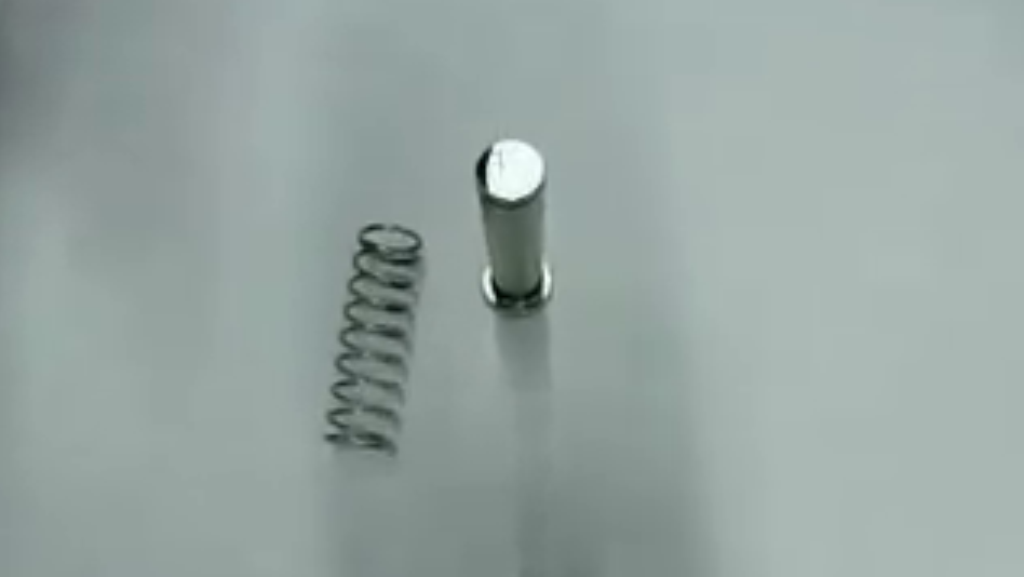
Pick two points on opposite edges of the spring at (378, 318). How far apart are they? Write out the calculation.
Real span ≈ 5.6 cm
Edges: (359, 449), (392, 224)
Span in pixels = √((392 − 359)² + (449 − 224)²) = 227 px
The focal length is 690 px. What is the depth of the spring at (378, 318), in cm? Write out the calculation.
Depth = focal length × real span ÷ span in pixels = 690 × 5.6 ÷ 227 = 17.0 cm
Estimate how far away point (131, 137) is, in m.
0.17
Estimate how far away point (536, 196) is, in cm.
10.9
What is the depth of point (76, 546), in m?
0.15
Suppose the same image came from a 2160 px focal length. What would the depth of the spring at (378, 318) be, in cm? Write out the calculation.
Depth = focal length × real span ÷ span in pixels = 2160 × 5.6 ÷ 227 = 53.3 cm
